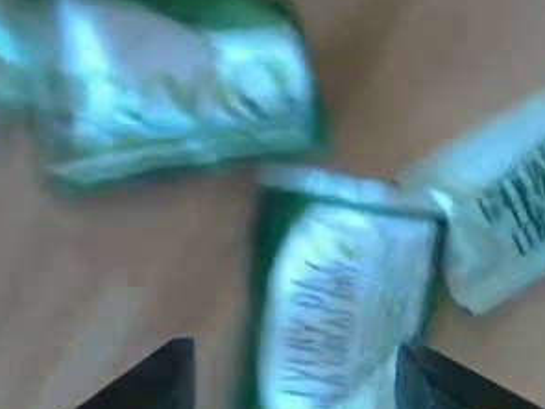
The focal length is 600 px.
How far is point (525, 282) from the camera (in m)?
0.131
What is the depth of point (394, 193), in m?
0.120
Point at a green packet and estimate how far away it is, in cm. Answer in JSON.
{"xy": [346, 235], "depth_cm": 11.8}
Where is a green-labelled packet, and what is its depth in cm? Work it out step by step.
Pixel: (174, 80)
Endpoints: (36, 73), (306, 47)
Span in pixels = sqrt((306 - 36)^2 + (73 - 47)^2) = 271 px
Physical span ≈ 4.9 cm
Depth = focal length * physical span / span in pixels = 600 * 4.9 / 271 = 10.8 cm
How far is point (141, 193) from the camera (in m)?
0.112
